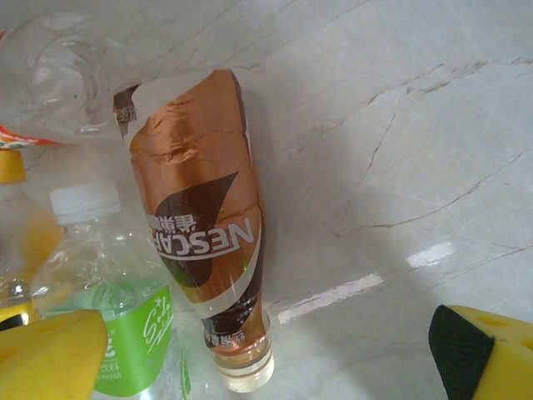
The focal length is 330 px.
Prompt: vertical offset, wrist-cam image, gripper line to the brown-labelled bottle at (200,225)
Response: up 0.4 centimeters

Prompt: I need to line up with the green-labelled bottle at (108,292). How far sideways?
Options: left 8.0 centimeters | right 8.0 centimeters
Response: left 8.0 centimeters

Prompt: what sideways move puts the gripper in line with the brown-labelled bottle at (200,225)?
Options: right 2.7 centimeters | left 2.7 centimeters
Response: left 2.7 centimeters

Prompt: Range to the brown-labelled bottle at (200,225)?
Options: 86.0 centimeters | 46.3 centimeters | 25.0 centimeters | 13.5 centimeters
Response: 13.5 centimeters

Prompt: remaining end effector advance to the green-labelled bottle at (108,292)?
Options: 10.6 centimeters | 6.0 centimeters
Response: 6.0 centimeters

